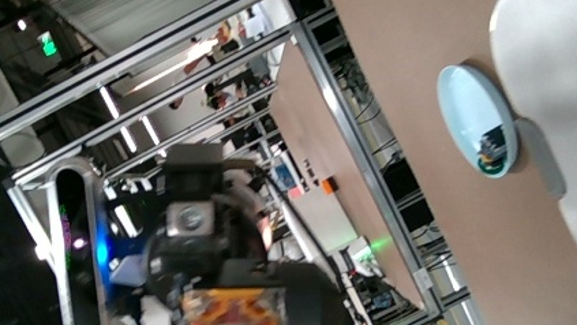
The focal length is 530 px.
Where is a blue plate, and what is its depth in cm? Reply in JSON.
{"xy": [472, 104], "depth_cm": 75.1}
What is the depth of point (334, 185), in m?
2.553
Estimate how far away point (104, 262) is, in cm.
30.6
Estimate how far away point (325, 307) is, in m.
0.450
